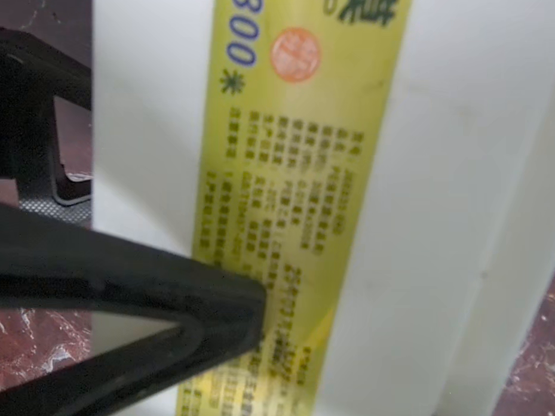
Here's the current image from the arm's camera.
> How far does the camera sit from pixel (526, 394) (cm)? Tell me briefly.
Roughly 16.1 cm from the viewpoint.
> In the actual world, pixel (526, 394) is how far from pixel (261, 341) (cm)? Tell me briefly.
Best guess: 12.9 cm.
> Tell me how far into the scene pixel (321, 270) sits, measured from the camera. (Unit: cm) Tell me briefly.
Roughly 7.9 cm.
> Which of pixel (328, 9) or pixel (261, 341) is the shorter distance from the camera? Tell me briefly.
Pixel (328, 9) is nearer.
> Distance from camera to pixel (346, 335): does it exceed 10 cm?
nope
